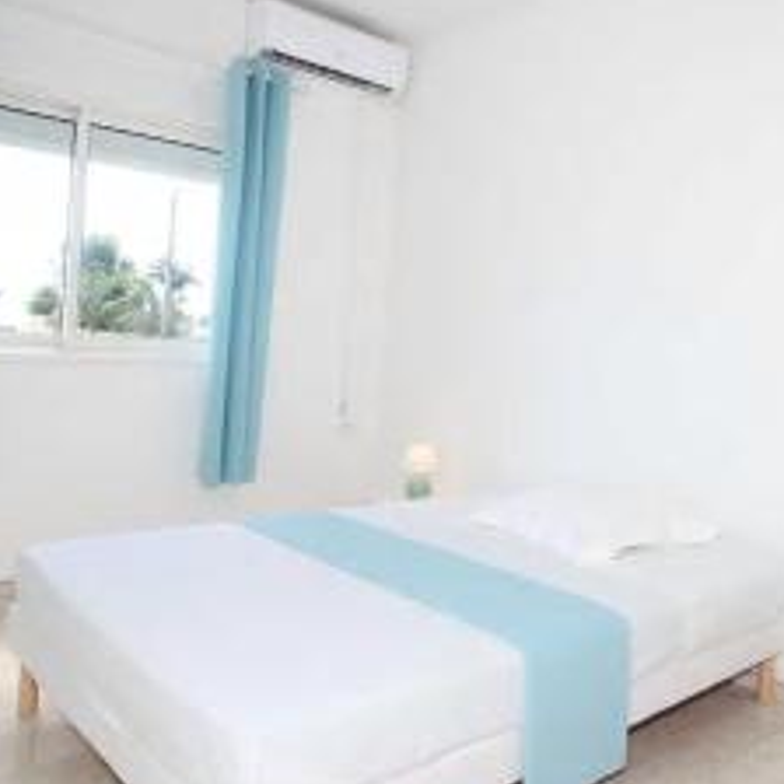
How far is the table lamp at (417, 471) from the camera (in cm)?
398.8
